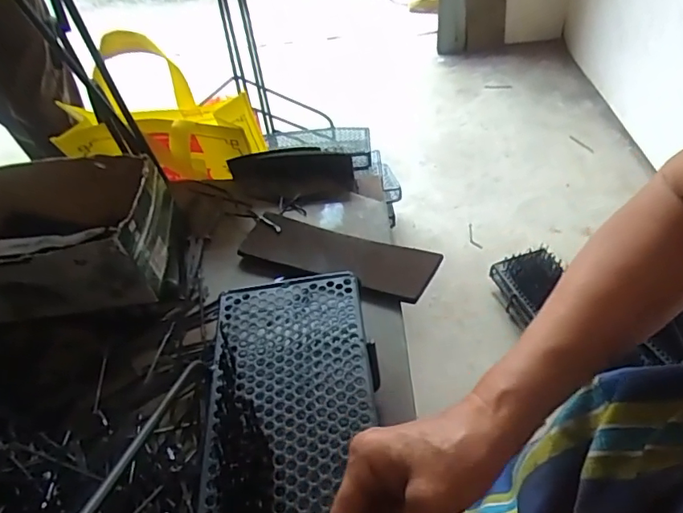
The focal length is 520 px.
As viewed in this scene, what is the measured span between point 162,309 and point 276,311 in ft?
0.654

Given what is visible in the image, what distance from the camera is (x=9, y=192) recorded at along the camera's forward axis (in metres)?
0.712

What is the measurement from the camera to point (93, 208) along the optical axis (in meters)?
0.722

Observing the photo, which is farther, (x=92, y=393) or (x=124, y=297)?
(x=124, y=297)

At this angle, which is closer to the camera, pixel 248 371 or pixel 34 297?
pixel 248 371

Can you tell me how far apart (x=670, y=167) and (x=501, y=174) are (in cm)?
126.0

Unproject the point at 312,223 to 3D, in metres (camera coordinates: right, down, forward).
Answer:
(-0.040, -0.046, 0.735)

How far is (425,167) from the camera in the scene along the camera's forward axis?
64.77 inches

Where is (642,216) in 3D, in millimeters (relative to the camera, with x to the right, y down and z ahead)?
(202, -27, 348)

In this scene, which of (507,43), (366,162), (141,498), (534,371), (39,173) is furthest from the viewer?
(507,43)

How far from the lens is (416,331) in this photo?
1.131 metres

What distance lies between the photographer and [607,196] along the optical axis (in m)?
1.485

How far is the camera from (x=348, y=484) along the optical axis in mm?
308

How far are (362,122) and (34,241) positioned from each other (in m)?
2.298

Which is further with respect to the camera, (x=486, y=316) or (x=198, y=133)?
(x=486, y=316)

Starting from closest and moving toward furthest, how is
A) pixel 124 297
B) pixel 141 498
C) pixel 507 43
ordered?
pixel 141 498 < pixel 124 297 < pixel 507 43

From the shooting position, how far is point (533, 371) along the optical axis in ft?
1.055

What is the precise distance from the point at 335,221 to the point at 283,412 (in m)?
0.344

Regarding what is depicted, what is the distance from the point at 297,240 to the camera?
690 millimetres

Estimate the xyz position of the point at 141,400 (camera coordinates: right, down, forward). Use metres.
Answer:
(-0.213, 0.152, 0.551)

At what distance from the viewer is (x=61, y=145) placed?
75.4 centimetres

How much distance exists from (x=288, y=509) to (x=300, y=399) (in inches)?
3.55

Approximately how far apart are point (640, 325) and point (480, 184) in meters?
1.236
